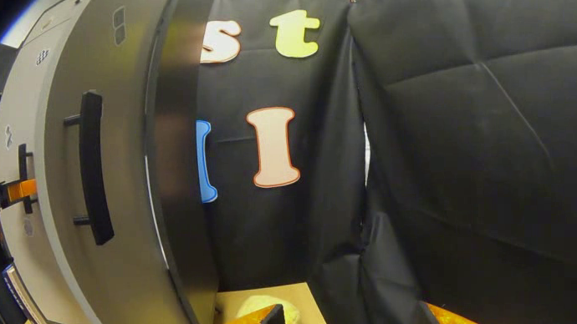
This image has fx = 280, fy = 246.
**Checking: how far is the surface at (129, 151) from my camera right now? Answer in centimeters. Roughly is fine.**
10 cm

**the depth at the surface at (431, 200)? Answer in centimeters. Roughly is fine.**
18 cm

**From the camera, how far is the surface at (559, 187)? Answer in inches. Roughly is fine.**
3 in

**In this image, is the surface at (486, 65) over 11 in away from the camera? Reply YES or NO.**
NO

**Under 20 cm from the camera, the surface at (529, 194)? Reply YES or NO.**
YES

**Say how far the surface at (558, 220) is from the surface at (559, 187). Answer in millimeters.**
20 mm

